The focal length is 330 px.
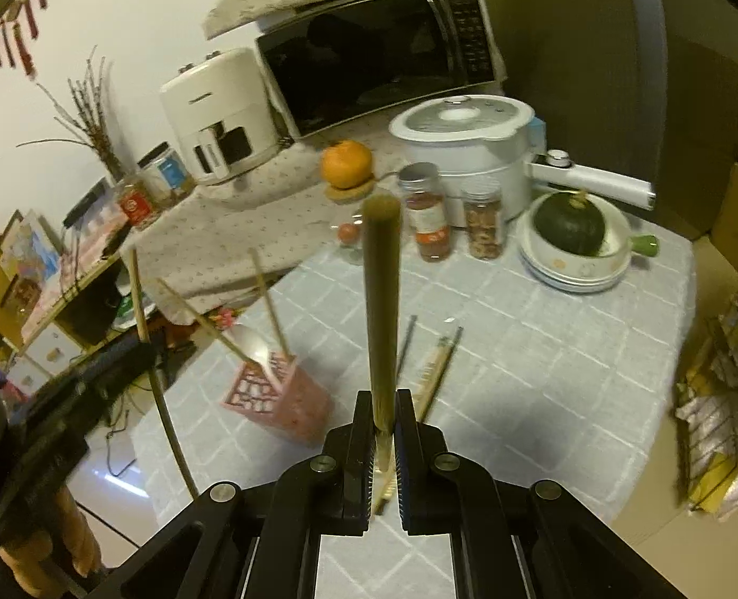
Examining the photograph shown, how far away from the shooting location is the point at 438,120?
453 mm

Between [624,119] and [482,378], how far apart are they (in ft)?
1.951

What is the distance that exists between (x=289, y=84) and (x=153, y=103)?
0.536 meters

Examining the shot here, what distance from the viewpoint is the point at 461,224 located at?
502mm

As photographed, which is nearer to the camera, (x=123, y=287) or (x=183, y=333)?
(x=123, y=287)

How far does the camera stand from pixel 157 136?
74.2cm

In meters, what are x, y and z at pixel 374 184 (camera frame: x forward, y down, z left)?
(0.481, -0.178, -0.007)

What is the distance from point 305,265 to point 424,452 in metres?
0.538

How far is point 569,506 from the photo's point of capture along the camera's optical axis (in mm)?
54

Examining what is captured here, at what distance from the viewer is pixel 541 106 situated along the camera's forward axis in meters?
0.665

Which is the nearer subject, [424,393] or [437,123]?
[424,393]

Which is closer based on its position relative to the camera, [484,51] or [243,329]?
[243,329]

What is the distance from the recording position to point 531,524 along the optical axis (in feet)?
0.184

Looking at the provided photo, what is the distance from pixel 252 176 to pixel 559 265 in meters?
0.632

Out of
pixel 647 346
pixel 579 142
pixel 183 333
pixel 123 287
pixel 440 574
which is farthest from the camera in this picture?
pixel 183 333

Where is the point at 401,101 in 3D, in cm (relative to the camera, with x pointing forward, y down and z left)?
(57.2, -40.4, -6.1)

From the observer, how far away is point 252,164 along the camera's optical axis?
0.655 metres

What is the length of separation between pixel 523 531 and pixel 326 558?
0.311 metres

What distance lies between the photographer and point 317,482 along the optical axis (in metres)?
0.071

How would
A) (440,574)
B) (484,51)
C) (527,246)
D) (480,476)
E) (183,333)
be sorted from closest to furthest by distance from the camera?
(480,476) < (440,574) < (527,246) < (484,51) < (183,333)

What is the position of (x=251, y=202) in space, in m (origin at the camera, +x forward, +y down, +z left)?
(0.698, -0.227, 0.274)

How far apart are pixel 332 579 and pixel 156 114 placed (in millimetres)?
1121

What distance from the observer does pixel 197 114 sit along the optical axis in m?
0.538
